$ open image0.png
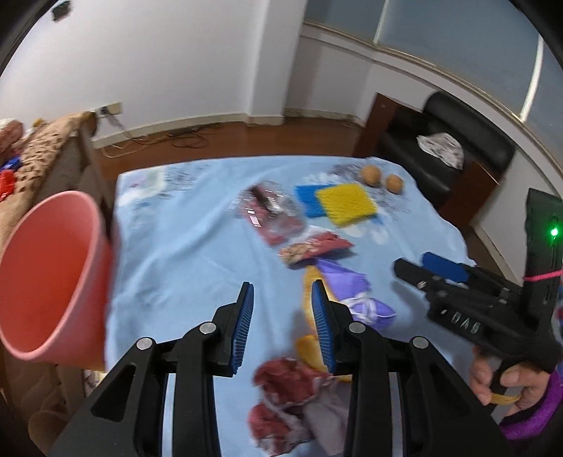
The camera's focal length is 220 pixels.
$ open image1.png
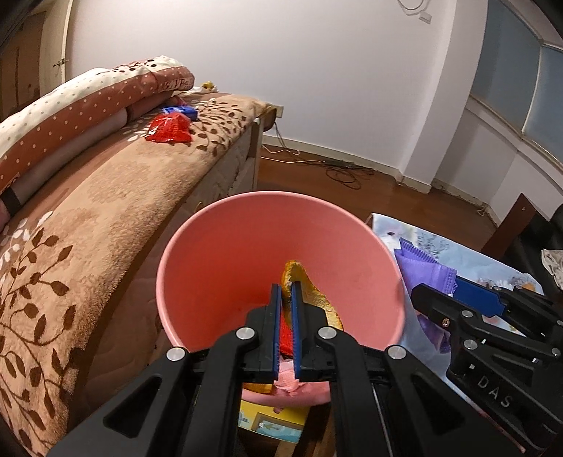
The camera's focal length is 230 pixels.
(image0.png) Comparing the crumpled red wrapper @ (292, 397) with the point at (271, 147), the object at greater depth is the point at (271, 147).
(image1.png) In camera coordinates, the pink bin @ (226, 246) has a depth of 264 millimetres.
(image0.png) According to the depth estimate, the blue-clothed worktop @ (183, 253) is 209 millimetres from the camera.
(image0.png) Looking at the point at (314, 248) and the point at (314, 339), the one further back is the point at (314, 248).
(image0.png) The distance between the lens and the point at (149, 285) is 174 millimetres.
